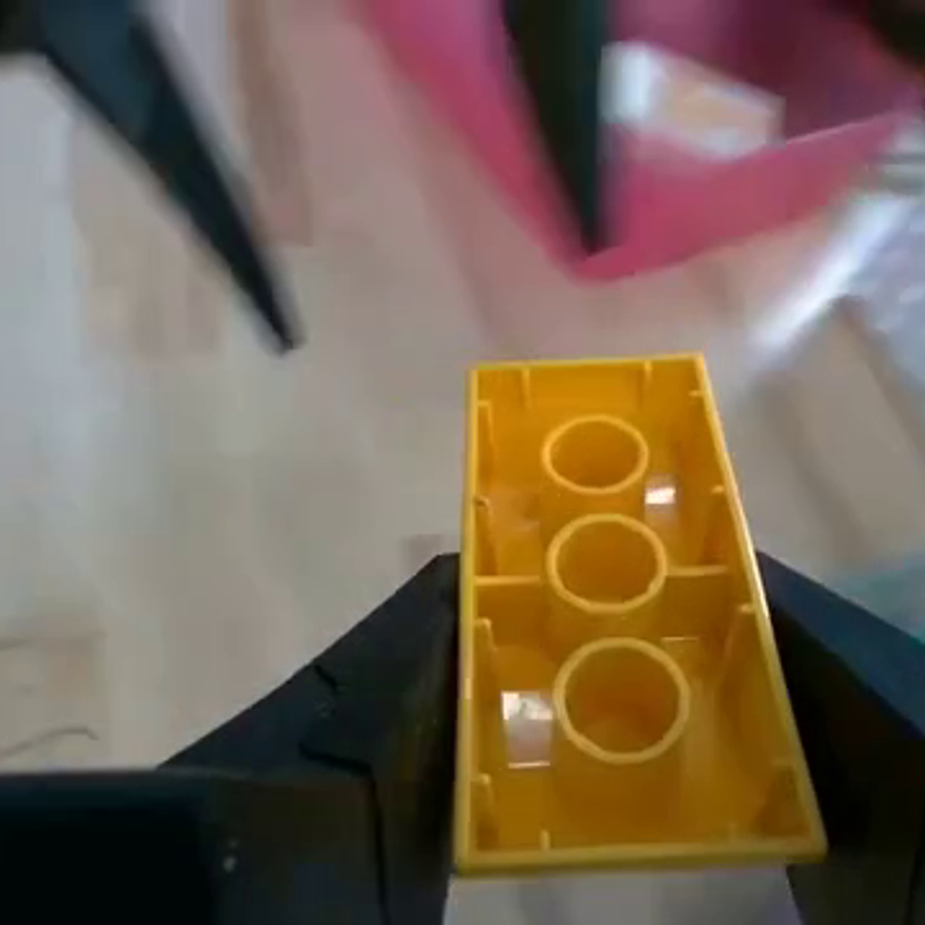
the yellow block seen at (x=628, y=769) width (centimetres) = 3.2
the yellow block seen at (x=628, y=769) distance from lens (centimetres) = 7.9
